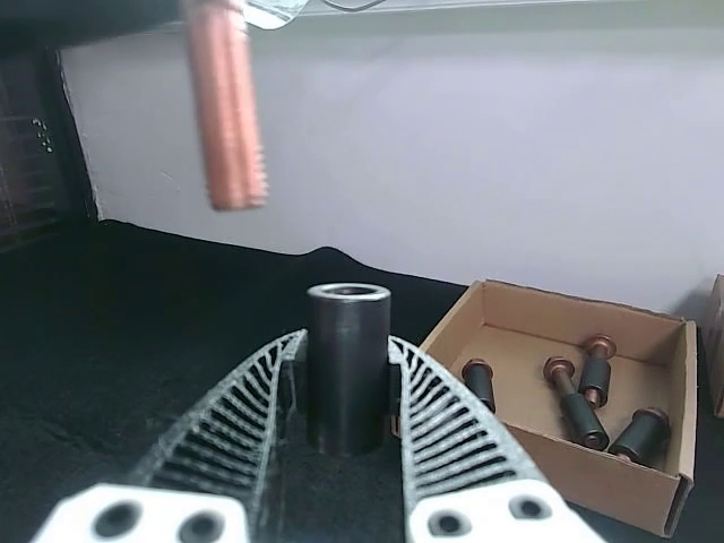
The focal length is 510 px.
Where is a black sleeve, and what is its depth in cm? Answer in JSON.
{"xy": [348, 379], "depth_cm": 11.9}
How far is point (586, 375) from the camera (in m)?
0.335
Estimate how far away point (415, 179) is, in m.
0.485
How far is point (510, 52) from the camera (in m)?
0.409
